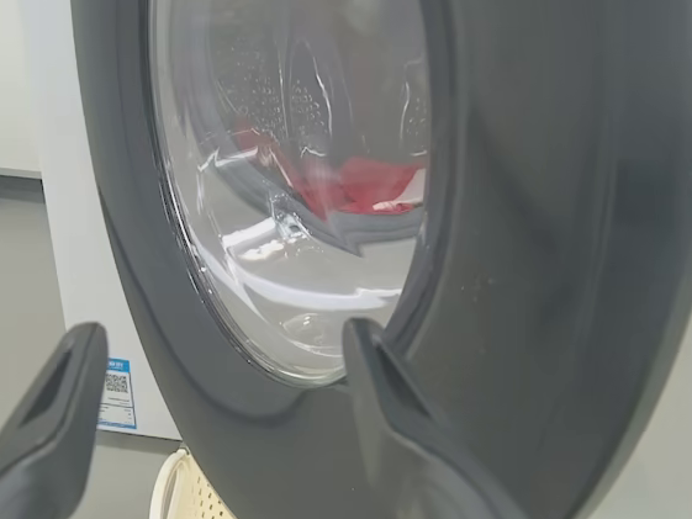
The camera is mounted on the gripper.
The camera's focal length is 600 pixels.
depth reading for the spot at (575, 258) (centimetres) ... 13.1
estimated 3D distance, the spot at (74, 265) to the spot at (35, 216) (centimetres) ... 68.4
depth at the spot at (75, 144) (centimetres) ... 47.5
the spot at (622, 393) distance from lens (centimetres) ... 13.5
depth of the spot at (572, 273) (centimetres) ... 13.2
